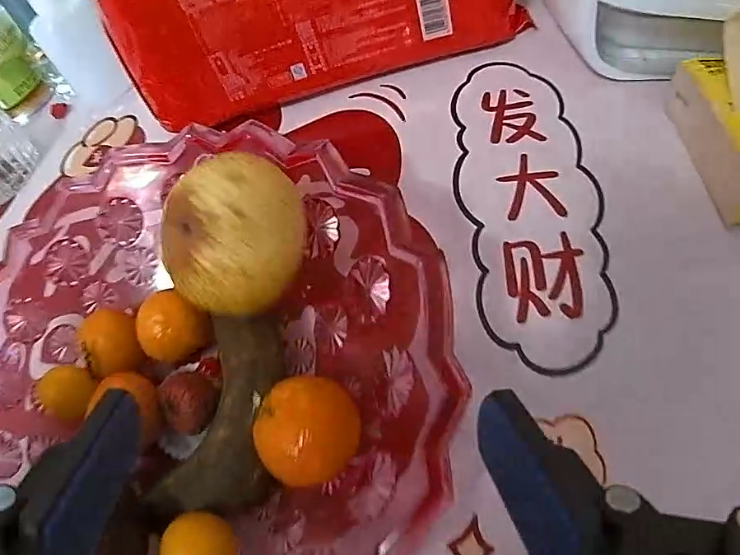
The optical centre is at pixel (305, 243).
Query: In mm, what is the displacement from the camera's optical center to the large yellow pear? Use the axes x right, y down, z forward.
Result: -32, -16, 209
